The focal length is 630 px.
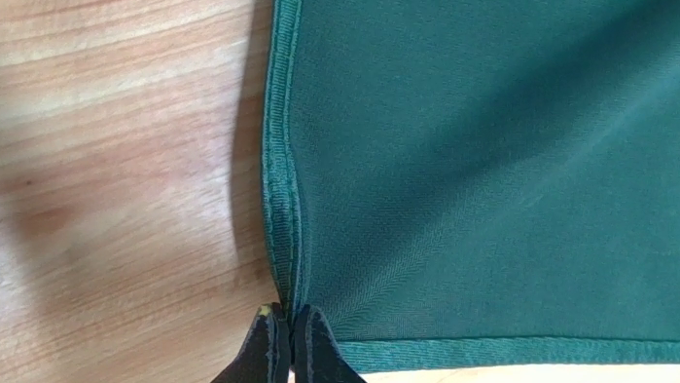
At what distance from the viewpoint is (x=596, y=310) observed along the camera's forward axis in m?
0.205

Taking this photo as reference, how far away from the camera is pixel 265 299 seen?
159 mm

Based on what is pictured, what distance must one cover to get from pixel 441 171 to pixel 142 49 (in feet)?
0.270

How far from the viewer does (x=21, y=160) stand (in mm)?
131

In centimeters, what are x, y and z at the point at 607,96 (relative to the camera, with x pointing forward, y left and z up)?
(18.9, -7.6, 2.7)

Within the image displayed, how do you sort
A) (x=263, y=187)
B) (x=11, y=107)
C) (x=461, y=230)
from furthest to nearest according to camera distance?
(x=461, y=230)
(x=263, y=187)
(x=11, y=107)

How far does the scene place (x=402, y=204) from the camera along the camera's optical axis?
169mm

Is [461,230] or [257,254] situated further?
[461,230]

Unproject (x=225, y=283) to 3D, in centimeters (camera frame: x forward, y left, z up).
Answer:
(15.4, 2.9, -2.3)

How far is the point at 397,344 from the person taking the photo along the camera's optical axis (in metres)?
0.175

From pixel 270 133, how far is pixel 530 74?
0.254ft

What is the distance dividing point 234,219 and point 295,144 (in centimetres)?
2.3

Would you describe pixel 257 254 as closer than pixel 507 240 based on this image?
Yes

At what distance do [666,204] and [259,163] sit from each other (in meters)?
0.139

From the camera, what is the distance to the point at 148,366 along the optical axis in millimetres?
148

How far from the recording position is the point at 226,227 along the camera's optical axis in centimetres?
15.2

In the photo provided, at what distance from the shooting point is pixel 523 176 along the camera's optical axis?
18.3 centimetres

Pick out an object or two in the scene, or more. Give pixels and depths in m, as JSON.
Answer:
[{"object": "cloth", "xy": [600, 107], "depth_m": 0.189}]
